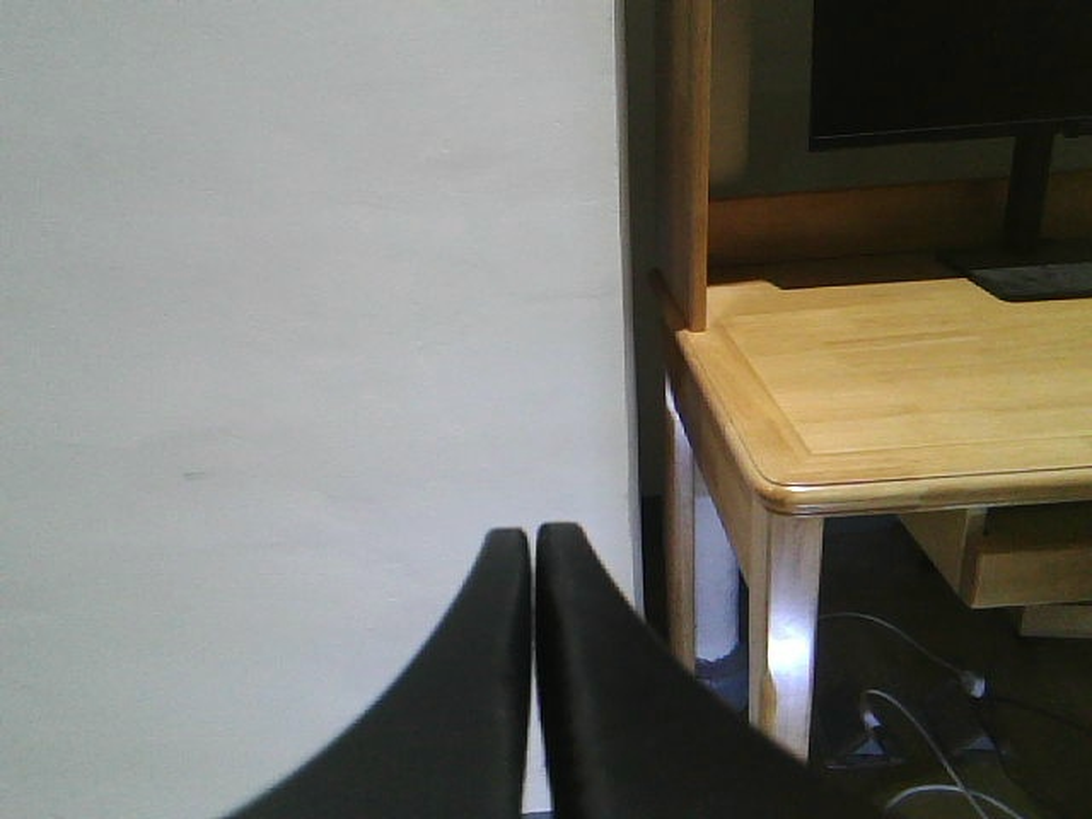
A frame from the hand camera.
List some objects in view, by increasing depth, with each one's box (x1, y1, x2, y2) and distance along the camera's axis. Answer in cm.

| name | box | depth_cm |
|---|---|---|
| black monitor | [810, 0, 1092, 299] | 79.2 |
| black power adapter | [817, 686, 904, 770] | 123.6 |
| black power adapter | [921, 679, 996, 758] | 127.0 |
| white cable | [819, 611, 986, 698] | 131.5 |

